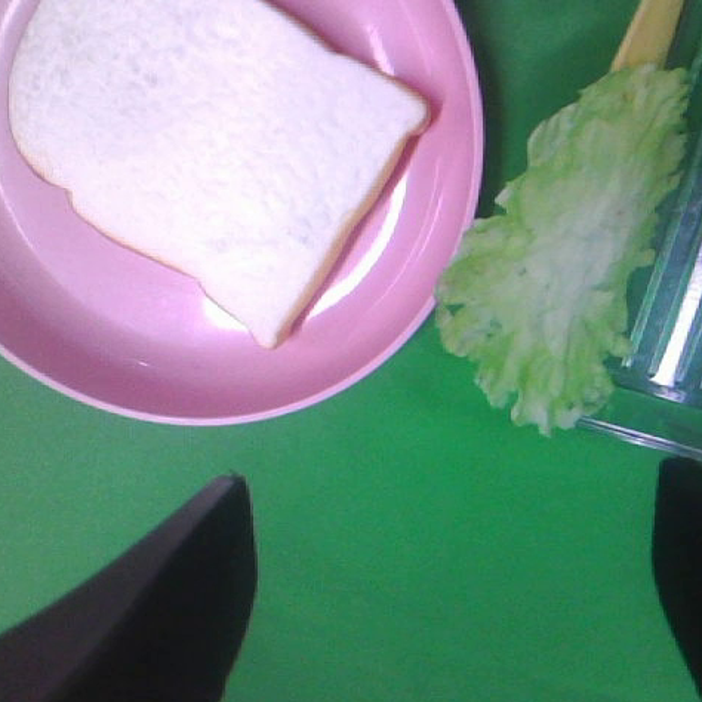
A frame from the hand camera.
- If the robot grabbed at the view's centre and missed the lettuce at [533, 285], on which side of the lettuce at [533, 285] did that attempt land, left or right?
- left
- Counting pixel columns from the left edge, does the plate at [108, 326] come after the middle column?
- no
